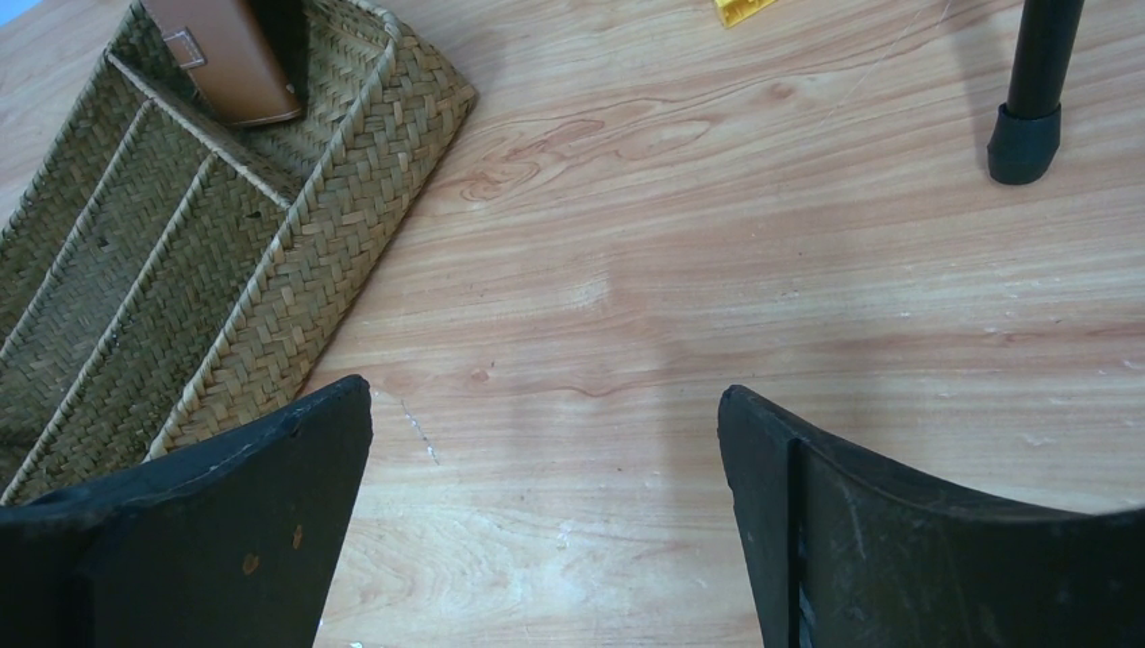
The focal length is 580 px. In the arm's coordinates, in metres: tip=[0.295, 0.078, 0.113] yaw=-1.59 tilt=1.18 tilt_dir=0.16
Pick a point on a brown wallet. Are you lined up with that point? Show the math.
Brown wallet: at (212, 34)
Going straight down, the gripper lands at: (655, 422)
Gap right in the picture ≈ -0.243 m
Gap up in the picture ≈ 0.233 m
Picture right, in the arm's axes = (cos(yaw), sin(yaw)) = (cos(-1.59), sin(-1.59)) = (-0.019, -1.000)
Picture up, in the arm's axes = (-sin(yaw), cos(yaw)) = (1.000, -0.019)
Move = gap right · picture right + gap up · picture up = -0.243 · (-0.019, -1.000) + 0.233 · (1.000, -0.019) = (0.238, 0.239) m
New position = tip + move = (0.295, 0.078) + (0.238, 0.239) = (0.533, 0.317) m
Length of the move = √(0.238² + 0.239²) = 0.337 m
Lined up (within 0.02 m)? 0.337 ≥ 0.02, so no
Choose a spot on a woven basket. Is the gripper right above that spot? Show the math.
Woven basket: at (196, 235)
Going straight down, the gripper lands at: (655, 422)
Gap right in the picture ≈ -0.239 m
Gap up in the picture ≈ 0.107 m
Picture right, in the arm's axes = (cos(yaw), sin(yaw)) = (cos(-1.59), sin(-1.59)) = (-0.019, -1.000)
Picture up, in the arm's axes = (-sin(yaw), cos(yaw)) = (1.000, -0.019)
Move = gap right · picture right + gap up · picture up = -0.239 · (-0.019, -1.000) + 0.107 · (1.000, -0.019) = (0.112, 0.237) m
New position = tip + move = (0.295, 0.078) + (0.112, 0.237) = (0.407, 0.315) m
Length of the move = √(0.112² + 0.237²) = 0.262 m
Lined up (within 0.02 m)? 0.262 ≥ 0.02, so no
